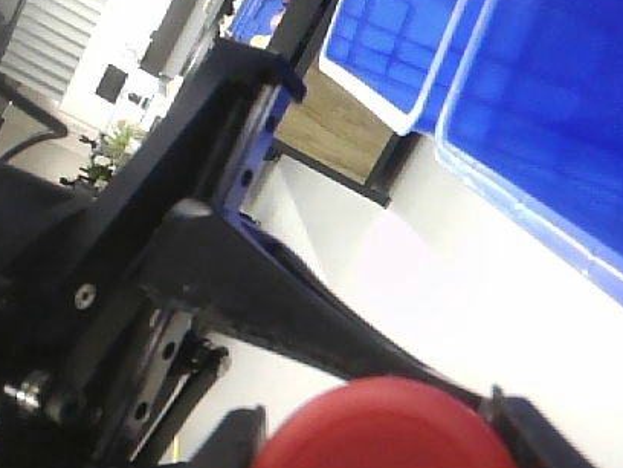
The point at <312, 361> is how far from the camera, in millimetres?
~162 mm
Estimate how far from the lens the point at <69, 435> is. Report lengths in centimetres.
~17.7 cm
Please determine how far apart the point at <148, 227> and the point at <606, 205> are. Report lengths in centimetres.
~37.9 cm
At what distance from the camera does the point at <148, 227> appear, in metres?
~0.179 m
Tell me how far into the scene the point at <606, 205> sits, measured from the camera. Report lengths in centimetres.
~47.9 cm
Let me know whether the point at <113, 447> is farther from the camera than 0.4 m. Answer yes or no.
no
